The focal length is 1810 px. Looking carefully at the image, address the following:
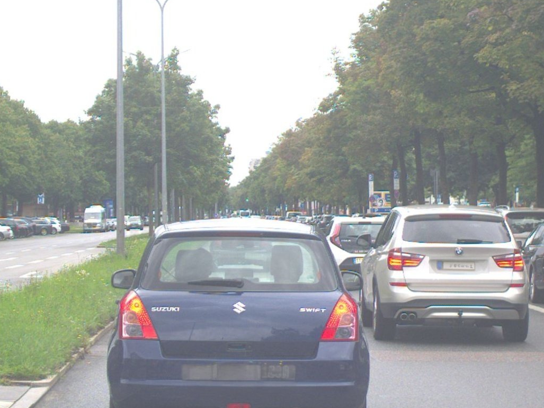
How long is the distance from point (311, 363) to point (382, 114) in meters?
63.0

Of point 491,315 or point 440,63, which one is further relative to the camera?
point 440,63

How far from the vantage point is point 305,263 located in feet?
38.9

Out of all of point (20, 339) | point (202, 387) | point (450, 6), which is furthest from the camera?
point (450, 6)

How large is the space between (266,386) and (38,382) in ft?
16.2

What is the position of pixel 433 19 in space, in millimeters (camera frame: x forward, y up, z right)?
(48144, 4862, 4262)

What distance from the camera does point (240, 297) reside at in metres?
11.0

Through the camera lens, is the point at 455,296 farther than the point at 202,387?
Yes

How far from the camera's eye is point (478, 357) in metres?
19.8

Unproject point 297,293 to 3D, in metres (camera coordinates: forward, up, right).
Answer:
(10.94, -0.54, 0.15)

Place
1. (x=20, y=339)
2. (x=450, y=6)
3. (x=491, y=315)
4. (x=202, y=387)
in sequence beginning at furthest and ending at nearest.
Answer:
1. (x=450, y=6)
2. (x=491, y=315)
3. (x=20, y=339)
4. (x=202, y=387)

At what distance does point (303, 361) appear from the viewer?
35.6 ft

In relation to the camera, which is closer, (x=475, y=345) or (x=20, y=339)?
(x=20, y=339)

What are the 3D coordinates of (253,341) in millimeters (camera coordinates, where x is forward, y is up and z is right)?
(10825, -814, -108)

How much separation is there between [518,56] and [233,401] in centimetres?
3080

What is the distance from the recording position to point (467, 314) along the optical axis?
20.8 meters

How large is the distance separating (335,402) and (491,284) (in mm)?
10272

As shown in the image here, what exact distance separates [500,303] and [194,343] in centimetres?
1036

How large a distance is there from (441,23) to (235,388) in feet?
132

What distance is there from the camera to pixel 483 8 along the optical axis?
136 feet

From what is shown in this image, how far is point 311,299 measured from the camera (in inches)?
431

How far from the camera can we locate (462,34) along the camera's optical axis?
152 feet

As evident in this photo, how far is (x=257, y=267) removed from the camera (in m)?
10.7
